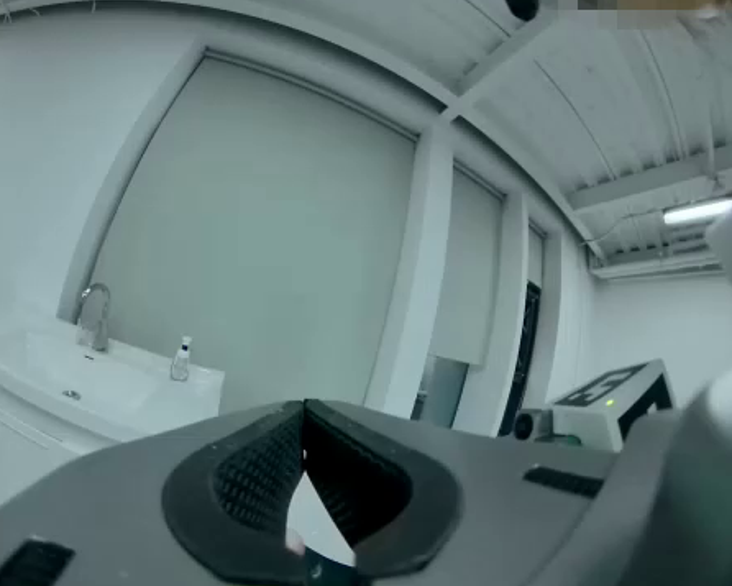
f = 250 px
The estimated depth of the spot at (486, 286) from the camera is 196 centimeters.
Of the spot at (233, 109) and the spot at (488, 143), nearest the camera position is the spot at (233, 109).
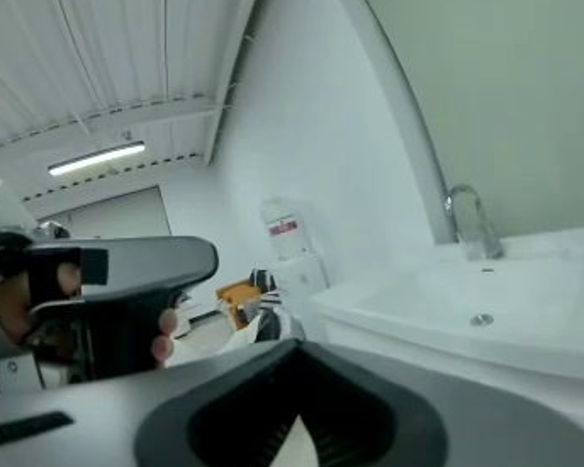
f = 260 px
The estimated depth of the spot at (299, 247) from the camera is 187 centimeters.
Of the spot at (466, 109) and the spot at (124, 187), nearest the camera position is the spot at (466, 109).
